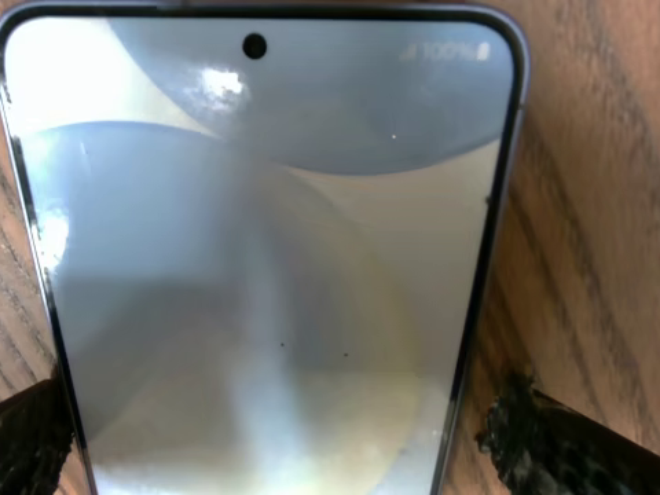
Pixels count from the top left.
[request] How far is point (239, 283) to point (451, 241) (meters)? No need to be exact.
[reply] Approximately 0.04 m.
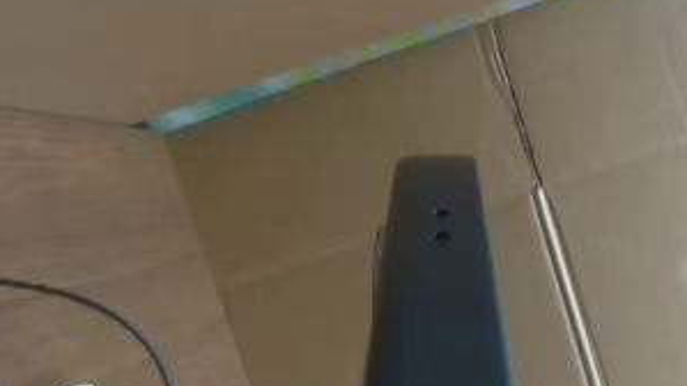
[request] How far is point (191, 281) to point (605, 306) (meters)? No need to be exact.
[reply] Approximately 0.52 m.
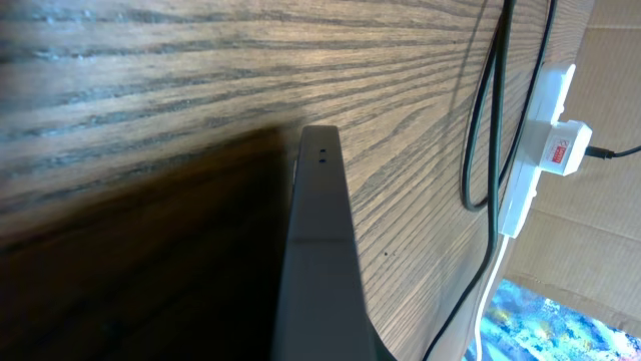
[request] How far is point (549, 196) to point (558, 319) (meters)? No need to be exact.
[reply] Approximately 0.34 m.
